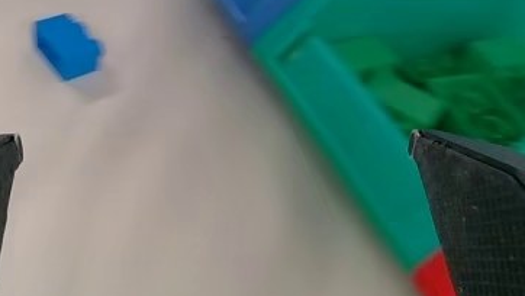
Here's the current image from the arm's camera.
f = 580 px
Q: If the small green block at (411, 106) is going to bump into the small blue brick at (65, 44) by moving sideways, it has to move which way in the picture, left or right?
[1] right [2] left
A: [2] left
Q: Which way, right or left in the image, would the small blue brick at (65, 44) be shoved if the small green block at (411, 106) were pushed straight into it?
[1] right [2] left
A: [2] left
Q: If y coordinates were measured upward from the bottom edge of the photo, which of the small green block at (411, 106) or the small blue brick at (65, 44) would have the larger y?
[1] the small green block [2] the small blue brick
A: [2] the small blue brick
